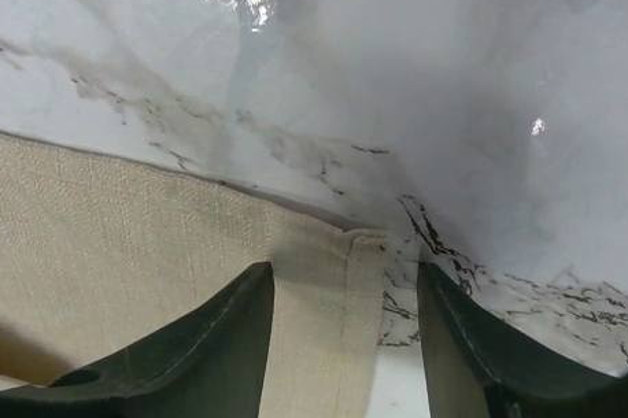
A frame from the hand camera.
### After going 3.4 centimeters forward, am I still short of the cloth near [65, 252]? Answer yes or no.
no

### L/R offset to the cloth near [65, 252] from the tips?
Looks like 0.089 meters to the left.

